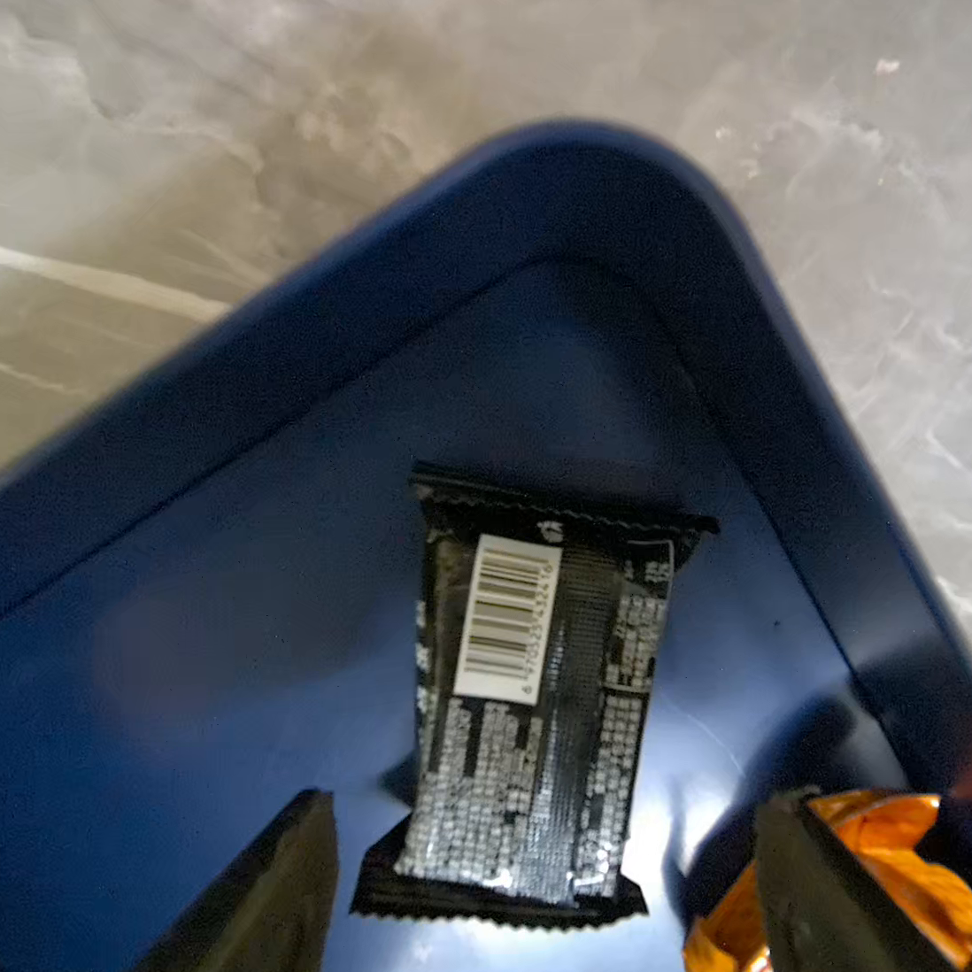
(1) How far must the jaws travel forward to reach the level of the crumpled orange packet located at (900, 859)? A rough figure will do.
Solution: 0.01 m.
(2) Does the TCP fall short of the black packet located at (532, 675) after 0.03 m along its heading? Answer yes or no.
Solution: No.
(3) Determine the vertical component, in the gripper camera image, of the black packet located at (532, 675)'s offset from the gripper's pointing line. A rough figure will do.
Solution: Up 0.01 m.
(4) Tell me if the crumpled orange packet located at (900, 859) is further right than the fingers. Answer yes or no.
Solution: Yes.
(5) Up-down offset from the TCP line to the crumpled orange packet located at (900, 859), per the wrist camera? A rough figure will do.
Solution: Down 0.02 m.
